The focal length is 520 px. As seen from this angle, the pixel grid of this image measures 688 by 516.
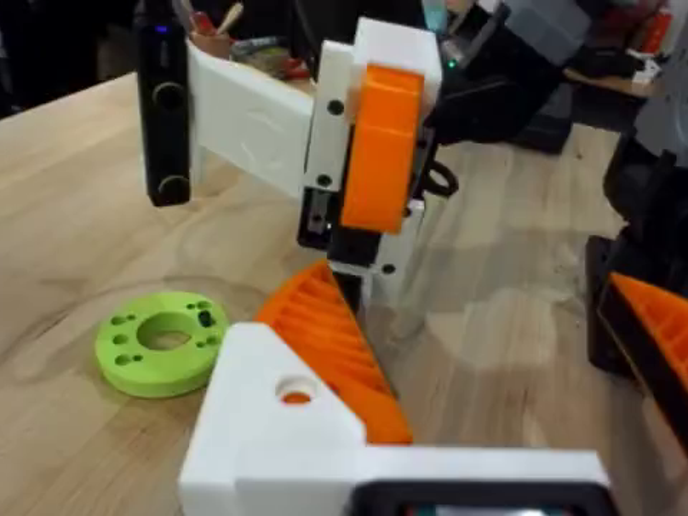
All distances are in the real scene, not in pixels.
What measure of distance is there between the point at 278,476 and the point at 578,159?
2.382ft

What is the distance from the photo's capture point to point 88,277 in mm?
423

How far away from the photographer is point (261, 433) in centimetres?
9.6

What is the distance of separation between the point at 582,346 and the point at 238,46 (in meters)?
0.719

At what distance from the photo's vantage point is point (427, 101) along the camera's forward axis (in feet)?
0.587

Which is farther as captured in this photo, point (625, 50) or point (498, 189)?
point (625, 50)

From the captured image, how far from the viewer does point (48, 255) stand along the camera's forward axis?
1.444 ft

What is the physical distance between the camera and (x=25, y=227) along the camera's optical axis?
0.469m

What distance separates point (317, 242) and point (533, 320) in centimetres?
22.5

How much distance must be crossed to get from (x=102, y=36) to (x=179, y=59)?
2.206 meters

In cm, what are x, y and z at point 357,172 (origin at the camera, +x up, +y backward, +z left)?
(2.7, -16.8, -0.4)

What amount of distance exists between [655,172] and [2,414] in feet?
1.470

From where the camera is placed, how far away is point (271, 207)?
0.539m

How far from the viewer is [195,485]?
0.289ft

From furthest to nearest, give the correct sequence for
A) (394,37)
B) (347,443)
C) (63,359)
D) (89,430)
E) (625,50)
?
(625,50) > (63,359) > (89,430) > (394,37) > (347,443)

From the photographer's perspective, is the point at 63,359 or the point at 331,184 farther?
the point at 63,359

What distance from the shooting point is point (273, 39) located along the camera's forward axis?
0.912 m

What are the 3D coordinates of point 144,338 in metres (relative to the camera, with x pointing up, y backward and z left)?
(-0.055, -0.360, 0.136)

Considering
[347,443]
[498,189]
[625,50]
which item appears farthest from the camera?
[625,50]

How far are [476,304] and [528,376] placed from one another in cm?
8.2

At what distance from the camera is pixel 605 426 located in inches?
13.62

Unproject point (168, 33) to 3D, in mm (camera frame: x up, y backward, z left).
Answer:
(114, -271, 89)

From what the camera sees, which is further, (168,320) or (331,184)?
(168,320)
